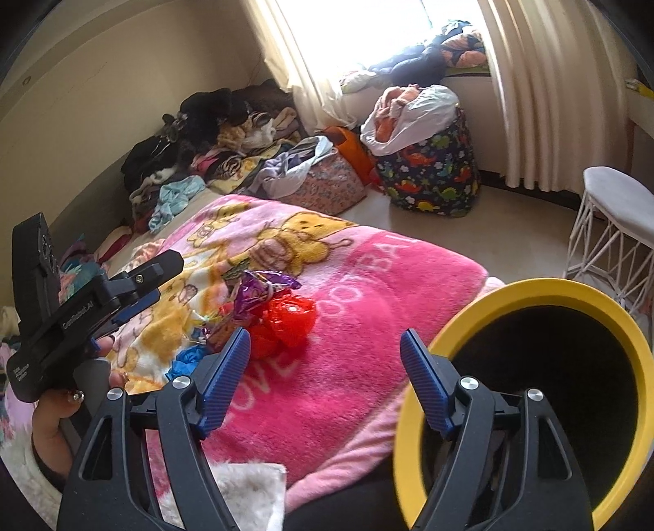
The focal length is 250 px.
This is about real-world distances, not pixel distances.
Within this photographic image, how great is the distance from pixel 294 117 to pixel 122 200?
155.7 cm

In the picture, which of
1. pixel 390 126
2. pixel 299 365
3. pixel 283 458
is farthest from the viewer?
pixel 390 126

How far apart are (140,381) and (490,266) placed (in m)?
1.110

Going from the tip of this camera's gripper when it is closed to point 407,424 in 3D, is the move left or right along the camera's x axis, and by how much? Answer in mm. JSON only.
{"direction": "right", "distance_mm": 57}

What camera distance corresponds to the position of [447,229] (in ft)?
3.489

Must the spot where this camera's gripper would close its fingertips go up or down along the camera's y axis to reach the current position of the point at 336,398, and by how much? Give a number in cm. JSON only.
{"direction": "down", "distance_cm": 8.5}

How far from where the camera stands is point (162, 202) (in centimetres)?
119.3

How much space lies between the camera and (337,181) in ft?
4.605

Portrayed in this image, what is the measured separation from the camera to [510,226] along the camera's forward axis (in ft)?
2.998

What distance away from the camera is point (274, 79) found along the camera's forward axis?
1.600 m

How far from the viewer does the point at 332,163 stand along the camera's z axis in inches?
54.44

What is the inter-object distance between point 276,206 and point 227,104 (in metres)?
1.292

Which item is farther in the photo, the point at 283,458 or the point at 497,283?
the point at 497,283

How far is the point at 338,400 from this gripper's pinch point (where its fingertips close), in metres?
0.119

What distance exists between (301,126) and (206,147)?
71.5cm

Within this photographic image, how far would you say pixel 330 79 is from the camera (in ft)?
4.343

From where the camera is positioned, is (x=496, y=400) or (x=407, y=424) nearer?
(x=496, y=400)

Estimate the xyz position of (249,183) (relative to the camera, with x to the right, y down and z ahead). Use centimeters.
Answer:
(-51.4, -57.4, 156.7)

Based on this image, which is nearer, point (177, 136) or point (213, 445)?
point (213, 445)

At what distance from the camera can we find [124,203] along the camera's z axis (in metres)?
1.535

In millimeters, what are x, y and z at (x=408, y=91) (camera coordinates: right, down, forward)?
(370, -790, 868)

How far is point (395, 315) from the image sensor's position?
258 mm

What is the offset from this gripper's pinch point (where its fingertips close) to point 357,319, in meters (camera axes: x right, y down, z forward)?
(0.033, 0.019, 0.140)

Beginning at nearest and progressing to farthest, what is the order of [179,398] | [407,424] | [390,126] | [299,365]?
[179,398], [407,424], [299,365], [390,126]

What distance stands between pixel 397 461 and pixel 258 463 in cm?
13.0

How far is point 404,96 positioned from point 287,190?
0.789m

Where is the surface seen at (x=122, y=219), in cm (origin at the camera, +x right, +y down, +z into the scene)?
(-170.1, -40.7, 156.1)
